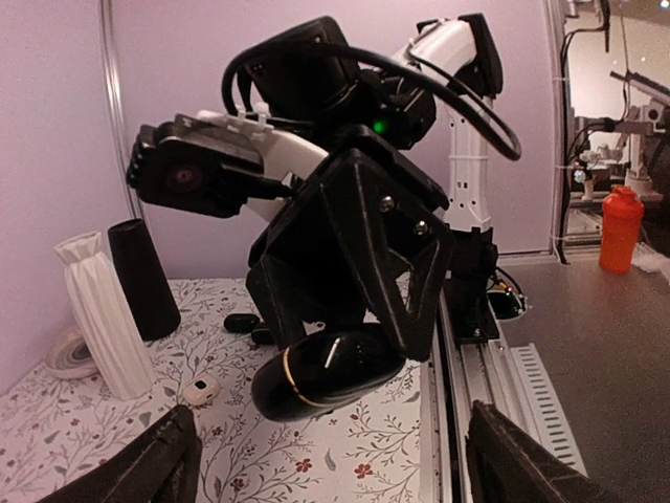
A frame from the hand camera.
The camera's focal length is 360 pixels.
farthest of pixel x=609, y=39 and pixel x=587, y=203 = pixel x=587, y=203
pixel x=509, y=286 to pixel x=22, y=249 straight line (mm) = 944
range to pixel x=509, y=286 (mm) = 608
